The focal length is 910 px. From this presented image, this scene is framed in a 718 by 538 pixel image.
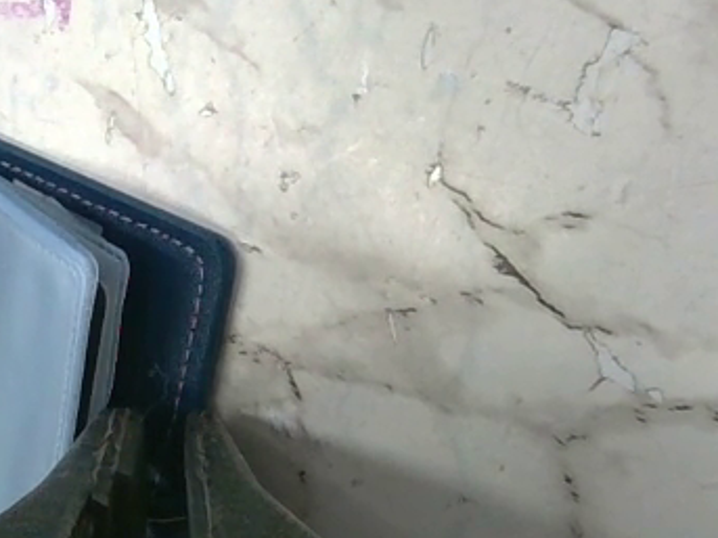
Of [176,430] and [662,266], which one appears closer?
[662,266]

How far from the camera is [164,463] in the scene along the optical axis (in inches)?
5.83

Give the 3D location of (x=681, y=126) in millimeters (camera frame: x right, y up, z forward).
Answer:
(34, 15, 108)

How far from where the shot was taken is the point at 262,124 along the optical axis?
0.132 m

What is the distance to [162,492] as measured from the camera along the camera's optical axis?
14.9 cm

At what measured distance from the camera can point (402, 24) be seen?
120 millimetres

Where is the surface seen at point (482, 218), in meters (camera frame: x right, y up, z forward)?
(0.015, 0.006, 0.120)

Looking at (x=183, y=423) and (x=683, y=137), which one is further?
(x=183, y=423)

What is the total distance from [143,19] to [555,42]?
0.063m

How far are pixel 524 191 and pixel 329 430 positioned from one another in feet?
0.152

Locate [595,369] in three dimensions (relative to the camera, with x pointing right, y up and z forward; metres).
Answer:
(0.028, -0.012, 0.117)

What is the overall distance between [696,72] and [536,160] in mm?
19

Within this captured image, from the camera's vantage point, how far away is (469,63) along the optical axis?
0.117 m

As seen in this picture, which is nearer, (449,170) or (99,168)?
(449,170)

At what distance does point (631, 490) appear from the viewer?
0.118m

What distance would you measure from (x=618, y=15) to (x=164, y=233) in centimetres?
7.0

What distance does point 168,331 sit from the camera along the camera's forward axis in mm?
143

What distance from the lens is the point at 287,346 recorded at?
0.138m

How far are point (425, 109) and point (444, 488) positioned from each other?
5.2 cm

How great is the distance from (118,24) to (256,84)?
28 millimetres

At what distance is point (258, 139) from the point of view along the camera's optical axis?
133 millimetres
